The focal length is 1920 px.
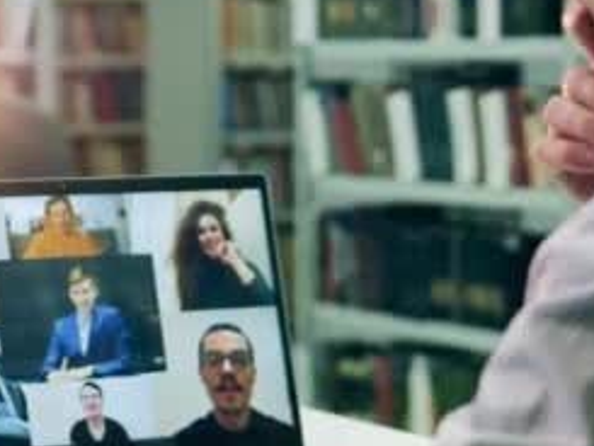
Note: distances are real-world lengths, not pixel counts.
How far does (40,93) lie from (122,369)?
4.57 metres

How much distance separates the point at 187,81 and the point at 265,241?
14.8ft

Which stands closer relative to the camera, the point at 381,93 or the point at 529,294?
the point at 529,294

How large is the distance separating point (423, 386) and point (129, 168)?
7.47 feet

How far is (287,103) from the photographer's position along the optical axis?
6509 mm

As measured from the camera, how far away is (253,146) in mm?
6361

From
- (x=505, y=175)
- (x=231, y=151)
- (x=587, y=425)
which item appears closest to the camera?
(x=587, y=425)

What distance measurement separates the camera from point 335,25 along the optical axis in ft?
15.7

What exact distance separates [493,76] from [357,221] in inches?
21.0

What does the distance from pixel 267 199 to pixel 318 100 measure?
321cm

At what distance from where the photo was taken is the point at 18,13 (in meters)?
5.92

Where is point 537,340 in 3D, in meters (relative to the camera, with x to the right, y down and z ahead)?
(0.09, 0.05, 0.77)

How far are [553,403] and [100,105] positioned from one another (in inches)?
225

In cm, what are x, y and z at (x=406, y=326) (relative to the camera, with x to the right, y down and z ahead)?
(26, 24, 455)

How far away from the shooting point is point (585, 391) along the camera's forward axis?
74 cm

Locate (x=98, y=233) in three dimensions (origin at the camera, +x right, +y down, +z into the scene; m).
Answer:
(-0.16, 0.01, 1.54)

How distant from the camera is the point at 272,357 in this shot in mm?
1578

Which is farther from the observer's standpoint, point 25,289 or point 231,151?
point 231,151

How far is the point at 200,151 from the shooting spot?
6.11 meters

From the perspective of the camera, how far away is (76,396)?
149 cm

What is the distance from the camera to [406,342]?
15.4ft

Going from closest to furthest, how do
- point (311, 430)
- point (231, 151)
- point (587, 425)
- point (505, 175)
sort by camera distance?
point (587, 425), point (311, 430), point (505, 175), point (231, 151)
